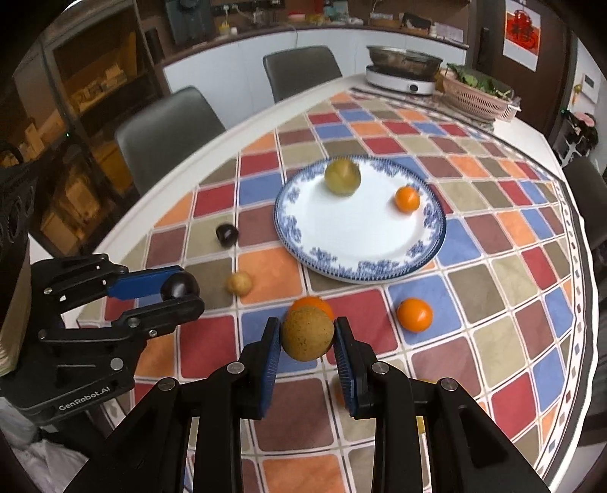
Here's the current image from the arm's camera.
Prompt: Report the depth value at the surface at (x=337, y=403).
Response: Somewhere near 17.7 cm.

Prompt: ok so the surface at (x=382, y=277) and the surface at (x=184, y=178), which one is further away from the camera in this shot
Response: The surface at (x=184, y=178) is further away.

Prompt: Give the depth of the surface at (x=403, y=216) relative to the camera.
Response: I'd estimate 27.7 cm.

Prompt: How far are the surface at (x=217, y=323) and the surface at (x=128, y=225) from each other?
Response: Close to 29.3 cm.

